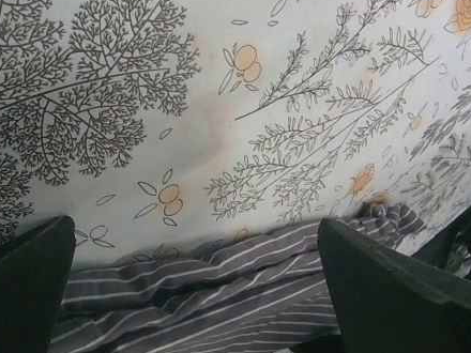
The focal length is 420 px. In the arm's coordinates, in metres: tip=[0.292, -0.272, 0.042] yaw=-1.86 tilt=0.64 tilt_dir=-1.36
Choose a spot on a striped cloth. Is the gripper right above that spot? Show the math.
Striped cloth: at (149, 322)
Where the gripper would land: (160, 190)
Gap right in the image ≈ -0.016 m
Gap up in the image ≈ -0.056 m
Image right, in the arm's axes = (cos(yaw), sin(yaw)) = (cos(-1.86), sin(-1.86)) = (-0.285, -0.958)
Image up, in the arm's axes = (-sin(yaw), cos(yaw)) = (0.958, -0.285)
Move = gap right · image right + gap up · image up = -0.016 · (-0.285, -0.958) + (-0.056) · (0.958, -0.285) = (-0.049, 0.031) m
New position = tip + move = (0.292, -0.272) + (-0.049, 0.031) = (0.243, -0.241) m
Distance to move = √((-0.049)² + 0.031²) = 0.058 m
Lined up (within 0.02 m)? 0.058 ≥ 0.02, so no
